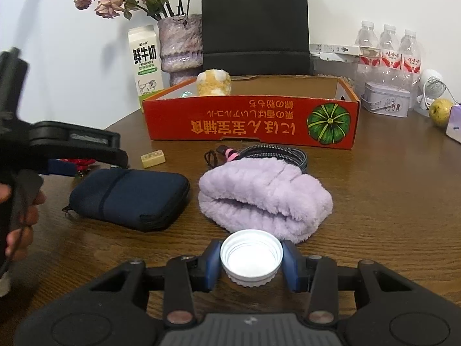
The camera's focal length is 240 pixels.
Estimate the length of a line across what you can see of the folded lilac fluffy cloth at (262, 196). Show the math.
True size ≈ 10.4 cm
Endpoints: (198, 183), (331, 211)
Size in pixels = √((331 - 198)² + (211 - 183)²) = 136 px
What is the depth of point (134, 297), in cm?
6.6
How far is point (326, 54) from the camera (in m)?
0.445
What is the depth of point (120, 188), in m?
0.204
